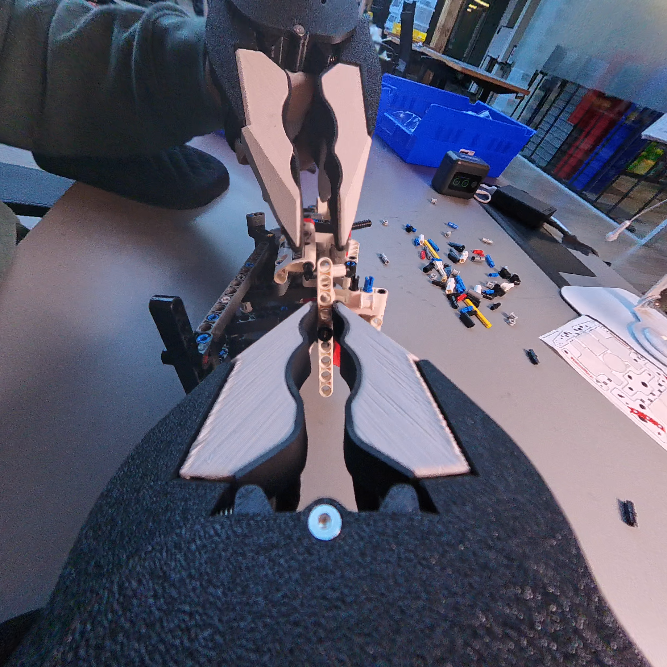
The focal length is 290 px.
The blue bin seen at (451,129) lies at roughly 56.7 cm from the camera.
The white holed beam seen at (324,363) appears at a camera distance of 14.4 cm.
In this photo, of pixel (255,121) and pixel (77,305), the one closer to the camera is pixel (255,121).
